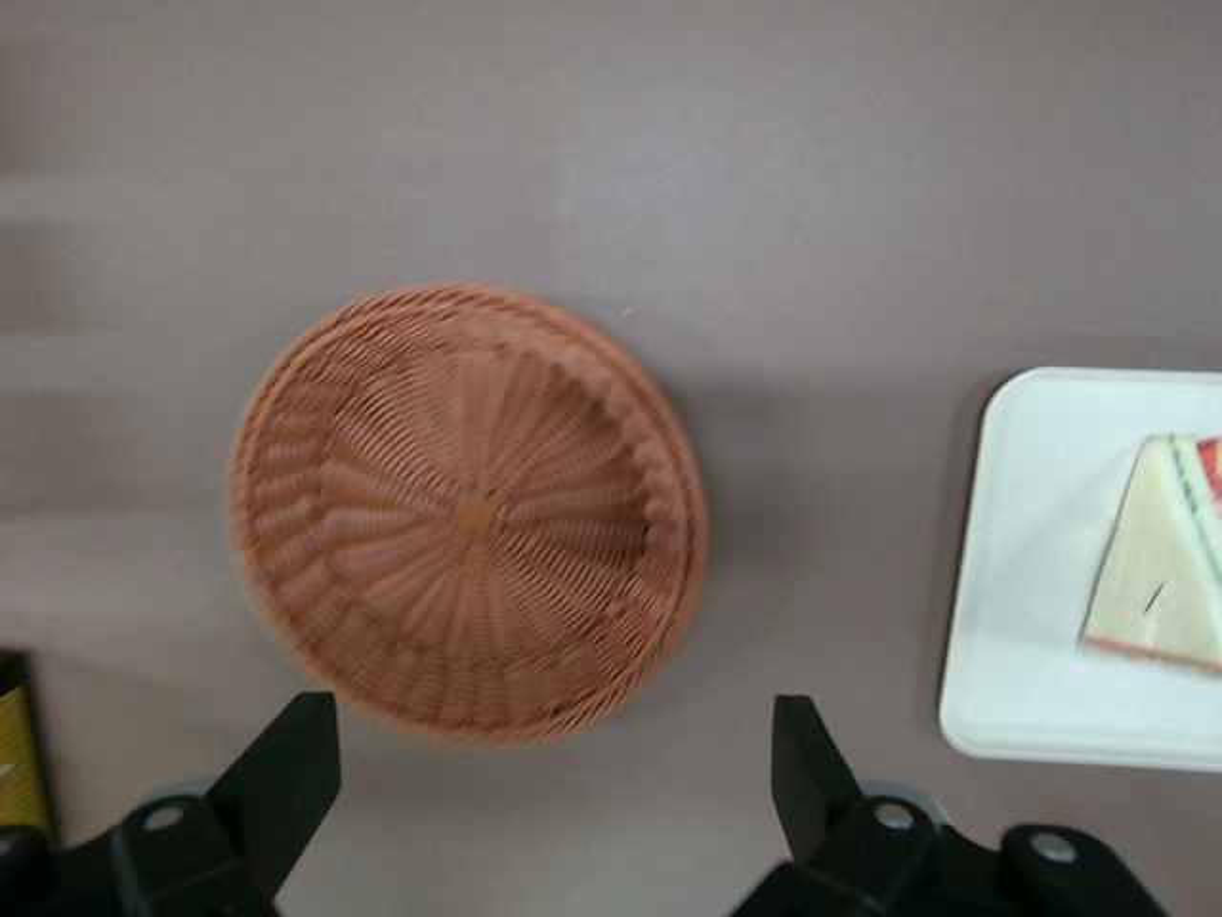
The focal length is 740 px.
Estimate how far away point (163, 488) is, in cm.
51.6
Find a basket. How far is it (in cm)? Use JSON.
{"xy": [468, 516], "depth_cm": 49.3}
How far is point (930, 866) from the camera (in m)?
0.096
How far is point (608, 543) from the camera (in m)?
0.483
